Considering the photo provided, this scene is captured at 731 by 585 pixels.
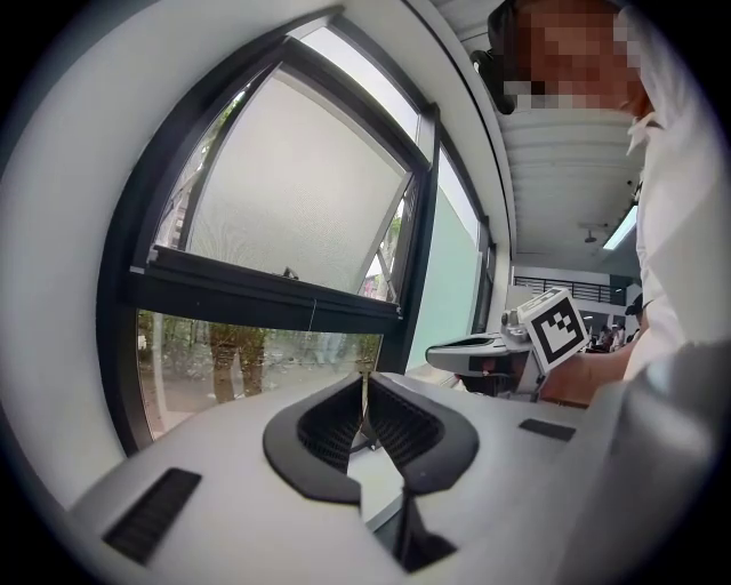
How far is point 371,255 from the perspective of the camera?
2.951 ft

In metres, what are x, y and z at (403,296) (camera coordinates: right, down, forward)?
(0.173, 0.023, 0.734)

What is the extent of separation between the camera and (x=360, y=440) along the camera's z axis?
28.39 inches

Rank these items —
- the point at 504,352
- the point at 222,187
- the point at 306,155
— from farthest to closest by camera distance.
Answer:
the point at 306,155, the point at 222,187, the point at 504,352

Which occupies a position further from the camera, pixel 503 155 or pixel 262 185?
pixel 503 155

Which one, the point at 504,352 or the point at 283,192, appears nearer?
the point at 504,352

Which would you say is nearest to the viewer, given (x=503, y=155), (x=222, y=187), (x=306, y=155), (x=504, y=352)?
(x=504, y=352)

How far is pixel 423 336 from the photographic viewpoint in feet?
3.659

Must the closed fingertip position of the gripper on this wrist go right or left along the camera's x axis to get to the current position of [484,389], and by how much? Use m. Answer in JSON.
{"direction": "right", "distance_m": 0.148}

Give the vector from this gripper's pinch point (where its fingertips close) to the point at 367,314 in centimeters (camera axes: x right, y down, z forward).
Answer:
(0.4, 2.8, 47.7)

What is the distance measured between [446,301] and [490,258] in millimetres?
2067

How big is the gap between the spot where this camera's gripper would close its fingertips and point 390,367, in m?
0.708

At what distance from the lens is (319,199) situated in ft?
2.150

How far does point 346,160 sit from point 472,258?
1.755 meters

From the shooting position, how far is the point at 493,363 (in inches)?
6.27

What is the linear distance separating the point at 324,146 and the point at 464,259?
1556 mm

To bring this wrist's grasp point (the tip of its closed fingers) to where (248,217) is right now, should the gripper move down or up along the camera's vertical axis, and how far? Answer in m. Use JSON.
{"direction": "up", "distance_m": 0.321}

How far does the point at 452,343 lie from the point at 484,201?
236.9 centimetres

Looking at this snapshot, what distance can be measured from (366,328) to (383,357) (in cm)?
25.8

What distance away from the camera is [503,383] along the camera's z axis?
0.162m

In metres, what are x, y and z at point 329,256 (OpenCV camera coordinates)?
(-0.162, -0.164, 0.799)

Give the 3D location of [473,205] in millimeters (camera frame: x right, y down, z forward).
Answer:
(1332, -1048, 1767)

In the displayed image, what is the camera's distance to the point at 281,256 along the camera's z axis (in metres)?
0.666

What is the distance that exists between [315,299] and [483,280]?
7.475 feet

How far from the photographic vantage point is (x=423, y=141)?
32.67 inches

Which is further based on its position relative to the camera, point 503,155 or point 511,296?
point 511,296

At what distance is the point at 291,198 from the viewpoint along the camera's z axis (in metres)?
0.592
